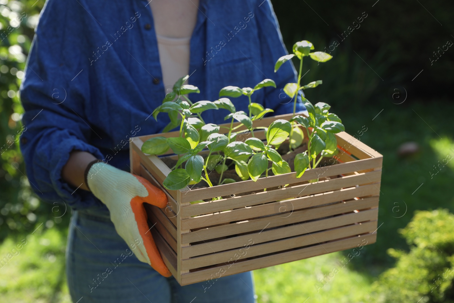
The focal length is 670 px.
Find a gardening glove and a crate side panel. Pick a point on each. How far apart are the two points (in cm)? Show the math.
Gardening glove: at (129, 208), depth: about 111.0 cm
Crate side panel: at (278, 220), depth: about 108.2 cm
Difference across the image: about 24.6 cm
Depth difference = 111.0 - 108.2 = 2.8 cm
Straight-line distance = sqrt(difference across the image^2 + depth difference^2) = sqrt(24.6^2 + 2.8^2) = 24.8 cm
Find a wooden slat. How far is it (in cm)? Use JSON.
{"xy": [279, 180], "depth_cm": 105.2}
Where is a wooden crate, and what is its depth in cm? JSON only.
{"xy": [264, 212], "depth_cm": 106.4}
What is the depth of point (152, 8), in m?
1.355
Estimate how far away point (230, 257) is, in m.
1.061
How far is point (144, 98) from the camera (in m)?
1.332
